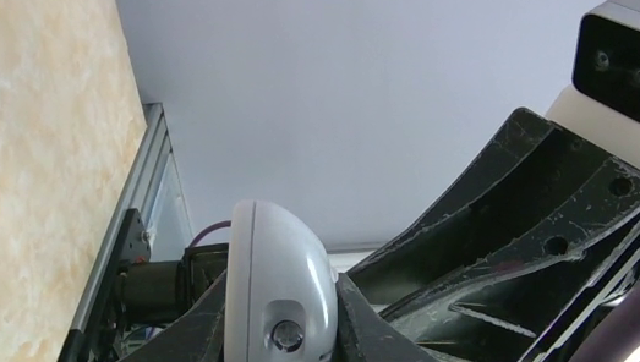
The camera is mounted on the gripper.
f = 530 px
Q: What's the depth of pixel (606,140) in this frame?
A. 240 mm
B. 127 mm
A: A
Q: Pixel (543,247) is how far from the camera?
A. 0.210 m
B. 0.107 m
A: A
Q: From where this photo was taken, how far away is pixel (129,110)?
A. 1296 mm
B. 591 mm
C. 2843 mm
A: B
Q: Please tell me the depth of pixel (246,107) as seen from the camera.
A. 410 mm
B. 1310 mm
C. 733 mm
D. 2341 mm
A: C
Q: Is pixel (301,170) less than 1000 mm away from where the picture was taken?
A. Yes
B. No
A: A
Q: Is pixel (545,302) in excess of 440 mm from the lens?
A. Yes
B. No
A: B
